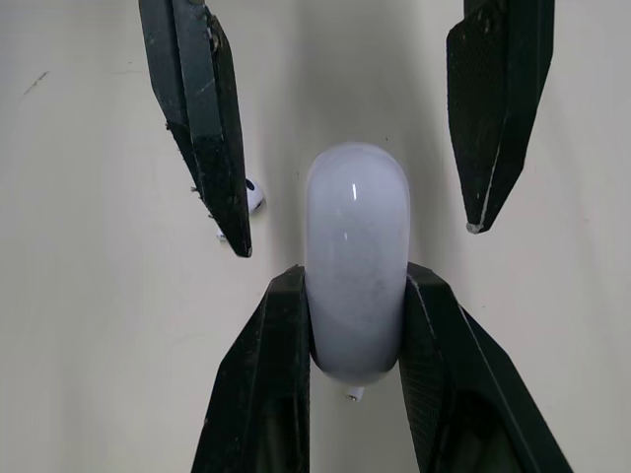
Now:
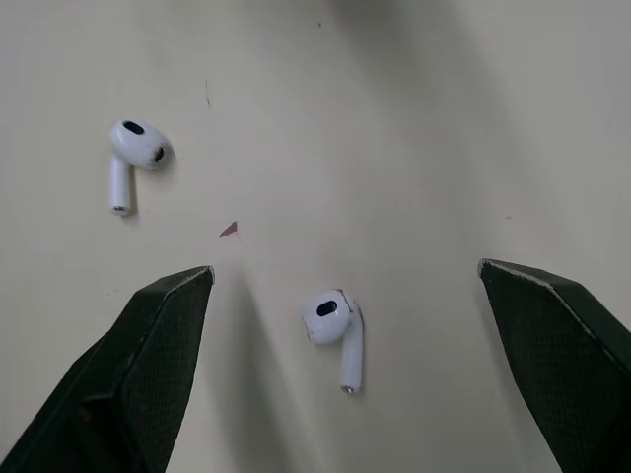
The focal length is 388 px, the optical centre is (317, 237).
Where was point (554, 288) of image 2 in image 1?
on the gripper
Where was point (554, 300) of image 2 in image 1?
on the gripper
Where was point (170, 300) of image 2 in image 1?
on the gripper
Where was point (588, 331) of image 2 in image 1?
on the gripper
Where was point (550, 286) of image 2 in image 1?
on the gripper
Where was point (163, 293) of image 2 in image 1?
on the gripper
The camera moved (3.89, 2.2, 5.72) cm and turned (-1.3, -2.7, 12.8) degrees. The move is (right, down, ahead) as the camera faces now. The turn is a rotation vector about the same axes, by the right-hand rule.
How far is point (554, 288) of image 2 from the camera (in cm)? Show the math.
Match in image 1: it moves with the camera, so can't triangulate
Depth ≈ 7.3 cm
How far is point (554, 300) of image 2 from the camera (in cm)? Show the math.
Match in image 1: it moves with the camera, so can't triangulate
Depth ≈ 7.2 cm
